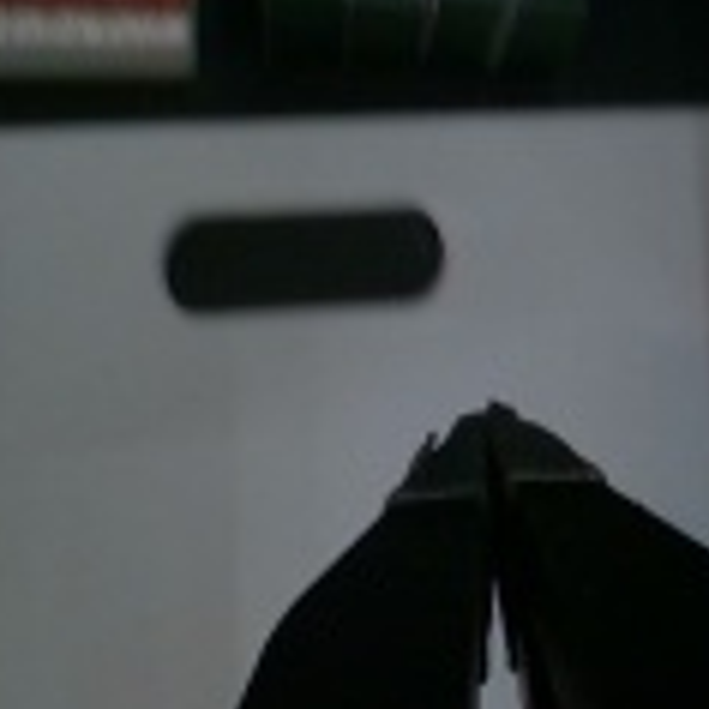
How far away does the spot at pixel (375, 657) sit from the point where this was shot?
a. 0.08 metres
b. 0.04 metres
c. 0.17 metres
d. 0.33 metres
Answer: a. 0.08 metres
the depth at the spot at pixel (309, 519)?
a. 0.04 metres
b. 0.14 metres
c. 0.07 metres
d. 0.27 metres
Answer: d. 0.27 metres
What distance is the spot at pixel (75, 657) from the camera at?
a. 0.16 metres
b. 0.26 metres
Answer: b. 0.26 metres
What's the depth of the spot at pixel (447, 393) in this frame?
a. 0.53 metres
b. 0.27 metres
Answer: b. 0.27 metres
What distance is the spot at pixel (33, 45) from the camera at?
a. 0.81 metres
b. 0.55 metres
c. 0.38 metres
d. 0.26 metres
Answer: d. 0.26 metres
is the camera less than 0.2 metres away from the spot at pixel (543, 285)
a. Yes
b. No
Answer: b. No
